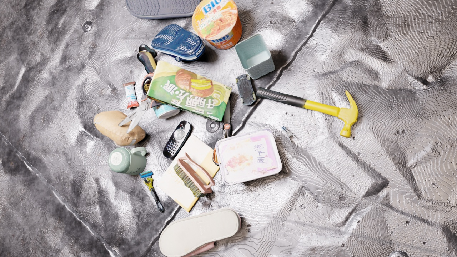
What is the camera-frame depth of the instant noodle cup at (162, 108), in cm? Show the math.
Edge pixels: (143, 80), (175, 115)
Real size parallel to the image plane ≈ 15.5 cm
Size in the image = √((175 - 143)² + (115 - 80)²) = 47 px
Focal length ≈ 330 px
Distance = focal length × real size / size in the image = 330 × 15.5 / 47 = 108.8 cm
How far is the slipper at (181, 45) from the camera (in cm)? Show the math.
Edge pixels: (157, 33), (202, 55)
Real size parallel to the image plane ≈ 16.6 cm
Size in the image = √((202 - 157)² + (55 - 33)²) = 50 px
Distance = focal length × real size / size in the image = 330 × 16.6 / 50 = 109.6 cm
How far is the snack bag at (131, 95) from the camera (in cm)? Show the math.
Edge pixels: (129, 82), (133, 107)
Real size parallel to the image plane ≈ 9.0 cm
Size in the image = √((133 - 129)² + (107 - 82)²) = 25 px
Distance = focal length × real size / size in the image = 330 × 9.0 / 25 = 118.8 cm
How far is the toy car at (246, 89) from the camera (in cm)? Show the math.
Edge pixels: (241, 74), (251, 105)
Real size parallel to the image plane ≈ 10.1 cm
Size in the image = √((251 - 241)² + (105 - 74)²) = 33 px
Distance = focal length × real size / size in the image = 330 × 10.1 / 33 = 101.0 cm
